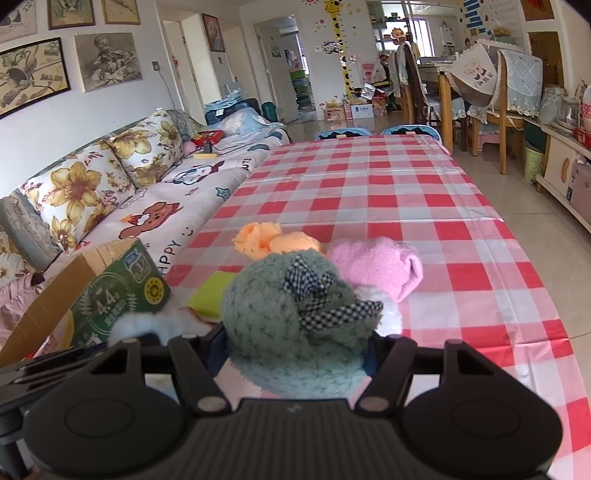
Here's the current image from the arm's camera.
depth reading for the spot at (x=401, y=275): 25.1 cm
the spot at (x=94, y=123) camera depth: 112.3 cm
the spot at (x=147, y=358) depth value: 7.5 cm
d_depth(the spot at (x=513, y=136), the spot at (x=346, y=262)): 110.8 cm
